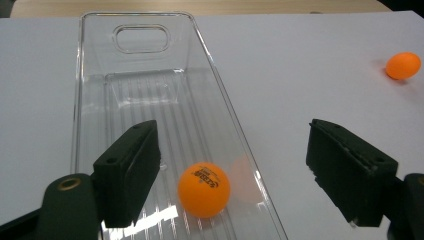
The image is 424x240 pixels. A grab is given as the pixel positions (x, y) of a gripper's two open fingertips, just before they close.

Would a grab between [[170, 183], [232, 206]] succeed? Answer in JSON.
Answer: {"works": true}

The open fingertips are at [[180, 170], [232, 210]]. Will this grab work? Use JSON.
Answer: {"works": true}

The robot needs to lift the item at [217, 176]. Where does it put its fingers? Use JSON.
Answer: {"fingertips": [[167, 178], [235, 213]]}

